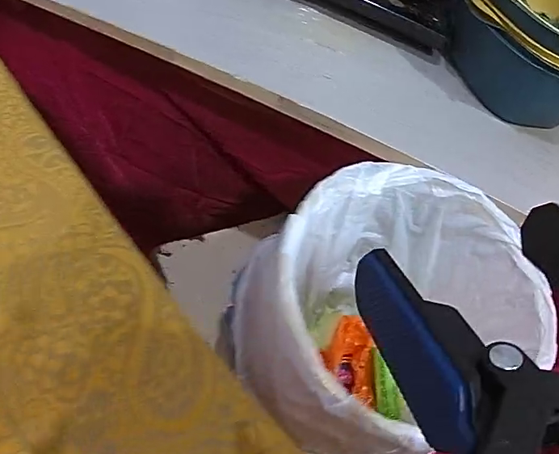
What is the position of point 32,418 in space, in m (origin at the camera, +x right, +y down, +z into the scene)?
(-0.132, 0.117, 0.247)

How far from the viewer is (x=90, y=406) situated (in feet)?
0.867

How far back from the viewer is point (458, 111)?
52.8 cm

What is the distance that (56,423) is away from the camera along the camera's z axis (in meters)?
0.251

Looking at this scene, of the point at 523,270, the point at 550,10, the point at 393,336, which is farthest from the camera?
the point at 550,10

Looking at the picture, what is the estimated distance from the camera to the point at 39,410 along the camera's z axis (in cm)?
25.1

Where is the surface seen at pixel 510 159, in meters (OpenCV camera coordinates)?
(0.256, -0.059, 0.501)

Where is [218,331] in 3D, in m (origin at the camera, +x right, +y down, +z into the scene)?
(-0.067, 0.124, 0.576)

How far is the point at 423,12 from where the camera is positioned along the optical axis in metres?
0.575

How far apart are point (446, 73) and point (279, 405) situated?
0.443m

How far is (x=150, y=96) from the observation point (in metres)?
0.638

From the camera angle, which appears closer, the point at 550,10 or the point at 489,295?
the point at 489,295

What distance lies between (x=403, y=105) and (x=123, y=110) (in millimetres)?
395

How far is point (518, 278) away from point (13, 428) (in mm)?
413

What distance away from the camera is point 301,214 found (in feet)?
1.253

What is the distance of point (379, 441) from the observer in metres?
0.307

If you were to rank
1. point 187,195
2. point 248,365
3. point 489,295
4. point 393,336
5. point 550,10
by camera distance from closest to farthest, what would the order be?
point 393,336, point 248,365, point 489,295, point 550,10, point 187,195

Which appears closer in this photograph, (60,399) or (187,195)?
(60,399)

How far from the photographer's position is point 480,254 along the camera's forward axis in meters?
0.459

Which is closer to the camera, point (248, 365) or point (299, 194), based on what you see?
point (248, 365)

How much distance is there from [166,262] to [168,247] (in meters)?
0.024

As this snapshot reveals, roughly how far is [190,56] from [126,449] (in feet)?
1.157

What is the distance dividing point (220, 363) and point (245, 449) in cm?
6.1
